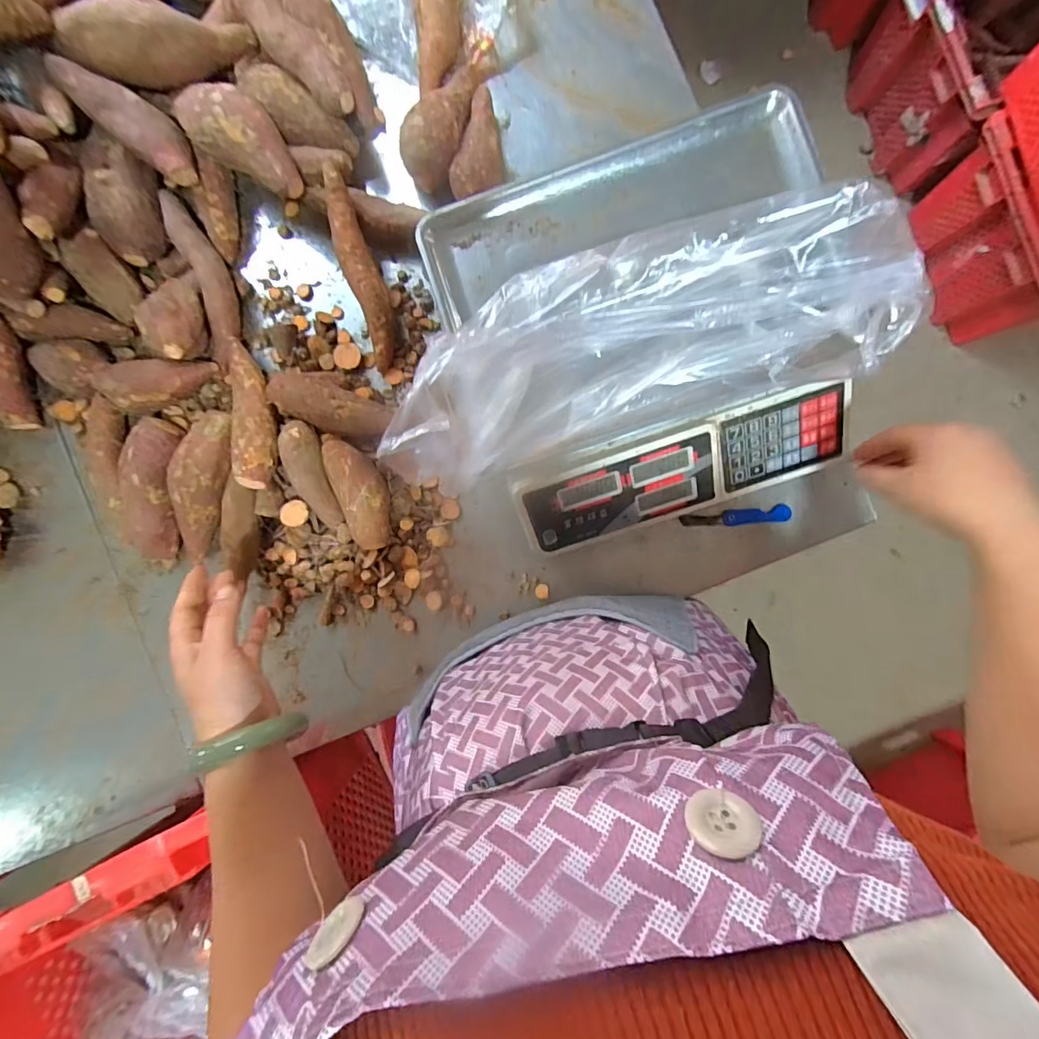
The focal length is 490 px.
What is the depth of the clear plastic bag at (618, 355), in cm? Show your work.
Opposite edges: (376, 453), (929, 292)
Real size across the line of sight ≈ 43.6 cm
Size in pixels = √((929 - 376)² + (453 - 292)²) = 576 px
Depth = focal length × real size / size in pixels = 490 × 43.6 / 576 = 37.1 cm
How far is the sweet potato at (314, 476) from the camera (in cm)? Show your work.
Opposite edges: (295, 420), (331, 529)
Real size across the line of sight ≈ 11.9 cm
Size in pixels = √((331 - 295)² + (529 - 420)²) = 115 px
Depth = focal length × real size / size in pixels = 490 × 11.9 / 115 = 50.7 cm
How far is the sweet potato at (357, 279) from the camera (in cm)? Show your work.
Opposite edges: (323, 167), (393, 360)
Real size across the line of sight ≈ 21.3 cm
Size in pixels = √((393 - 323)² + (360 - 167)²) = 205 px
Depth = focal length × real size / size in pixels = 490 × 21.3 / 205 = 50.9 cm
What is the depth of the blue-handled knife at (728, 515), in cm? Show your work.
Opposite edges: (682, 524), (792, 512)
Real size across the line of sight ≈ 11.7 cm
Size in pixels = √((792 - 682)² + (524 - 512)²) = 111 px
Depth = focal length × real size / size in pixels = 490 × 11.7 / 111 = 51.6 cm
